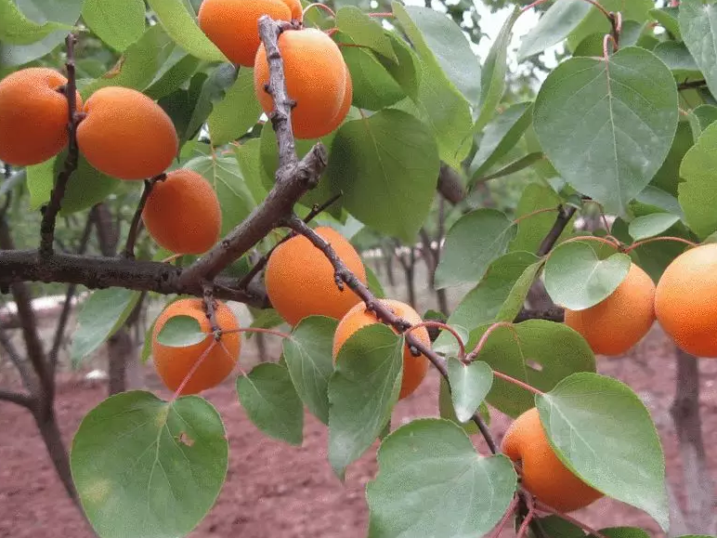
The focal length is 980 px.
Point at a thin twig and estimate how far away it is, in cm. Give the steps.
Pixel: (70, 153)
Edge pixels: (48, 254), (75, 37)
Span in pixels = √((75 − 48)² + (254 − 37)²) = 219 px
Real span ≈ 9.3 cm
Distance = focal length × real span / span in pixels = 980 × 9.3 / 219 = 41.6 cm
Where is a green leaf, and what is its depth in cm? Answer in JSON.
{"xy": [148, 469], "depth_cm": 39.2}
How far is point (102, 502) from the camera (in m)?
0.380
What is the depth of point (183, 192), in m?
0.457
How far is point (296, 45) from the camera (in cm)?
38.0
